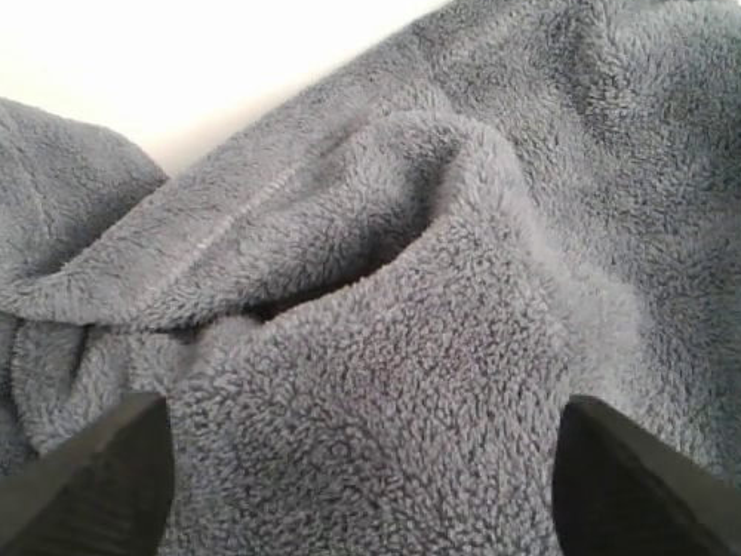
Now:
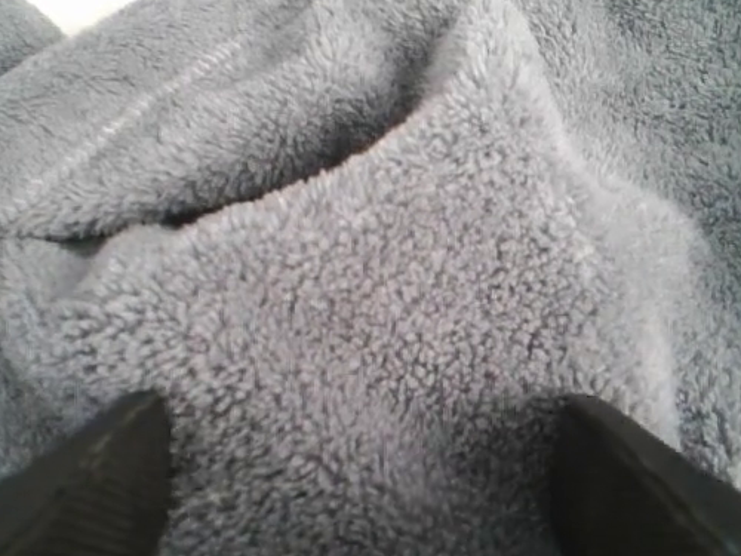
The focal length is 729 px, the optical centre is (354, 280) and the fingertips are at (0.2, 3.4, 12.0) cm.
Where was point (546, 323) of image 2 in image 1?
[530, 374]
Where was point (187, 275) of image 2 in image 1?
[270, 358]
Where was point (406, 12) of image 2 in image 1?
[421, 144]
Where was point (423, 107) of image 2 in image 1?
[433, 225]
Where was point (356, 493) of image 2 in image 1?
[389, 517]
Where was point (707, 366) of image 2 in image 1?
[657, 417]
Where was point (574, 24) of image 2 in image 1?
[556, 138]
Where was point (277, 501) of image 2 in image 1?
[339, 517]
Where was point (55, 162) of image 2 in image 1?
[166, 273]
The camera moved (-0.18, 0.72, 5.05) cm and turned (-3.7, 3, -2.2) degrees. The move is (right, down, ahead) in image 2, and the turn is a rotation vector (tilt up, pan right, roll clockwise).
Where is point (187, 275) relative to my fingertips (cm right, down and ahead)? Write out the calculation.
Same point in image 1: (270, 358)
Lens distortion: small
Corrected for the turn = (270, 358) rotated by (3.7, -3, 2.2) degrees = (229, 307)
Parallax in x = 229 − 187 = 42 px
Pixels from centre = 229 − 354 = -125 px
Depth = (focal length × move right − pixels from centre × move ahead) ÷ parallax = (729 × (-0.18) − (-125) × 5.05) ÷ 42 = (-131.22 − (-631.25)) ÷ 42 = 500.03 ÷ 42 = 11.9 cm
Right of the camera = (x − centre x) × depth ÷ focal length = (187 − 354) × 11.9 ÷ 729 = -2.7 cm
Down from the camera = (y − centre y) × depth ÷ focal length = (275 − 280) × 11.9 ÷ 729 = -0.1 cm
Offset = (right, down, depth) − fingertips = (-2.7, -0.1, 11.9) − (0.2, 3.4, 12.0) = (-2.9, -3.5, -0.1) cm
If I closed now, would that point be between the fingertips? no
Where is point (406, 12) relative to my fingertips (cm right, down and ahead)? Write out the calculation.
Same point in image 1: (421, 144)
Lens distortion: small
Corrected for the turn = (421, 144) rotated by (3.7, -3, 2.2) degrees = (389, 97)
Parallax in y = 97 − 12 = 85 px
Pixels from centre = 97 − 280 = -183 px
Depth = (focal length × move down − pixels from centre × move ahead) ÷ parallax = (729 × 0.72 − (-183) × 5.05) ÷ 85 = (524.88 − (-924.15)) ÷ 85 = 1449.03 ÷ 85 = 17.0 cm
Right of the camera = (x − centre x) × depth ÷ focal length = (406 − 354) × 17.0 ÷ 729 = 1.2 cm
Down from the camera = (y − centre y) × depth ÷ focal length = (12 − 280) × 17.0 ÷ 729 = -6.2 cm
Offset = (right, down, depth) − fingertips = (1.2, -6.2, 17.0) − (0.2, 3.4, 12.0) = (1.0, -9.6, 5.0) cm
If I closed now, would that point be between the fingertips? no
